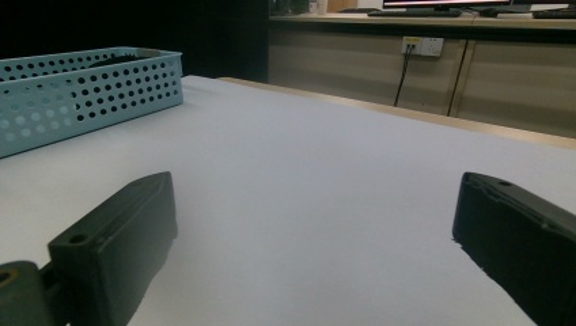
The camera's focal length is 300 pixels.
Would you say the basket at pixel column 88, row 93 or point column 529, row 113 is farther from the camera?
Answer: The more distant is point column 529, row 113.
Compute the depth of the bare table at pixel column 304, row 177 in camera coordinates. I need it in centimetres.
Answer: Its depth is about 29.9 centimetres.
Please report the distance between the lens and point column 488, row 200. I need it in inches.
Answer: That's 3.0 inches.
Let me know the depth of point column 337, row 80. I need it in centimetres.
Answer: Close to 162.3 centimetres.
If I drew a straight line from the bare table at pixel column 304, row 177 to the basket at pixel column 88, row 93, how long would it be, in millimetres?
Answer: approx 311 millimetres
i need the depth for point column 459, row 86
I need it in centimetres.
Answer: The depth is 132.7 centimetres.
